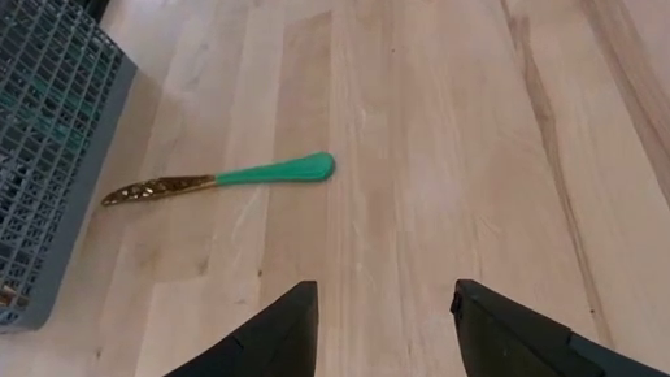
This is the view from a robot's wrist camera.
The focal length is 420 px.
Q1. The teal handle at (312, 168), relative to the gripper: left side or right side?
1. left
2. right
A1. 1.

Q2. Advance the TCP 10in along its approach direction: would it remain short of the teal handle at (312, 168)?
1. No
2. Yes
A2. 1.

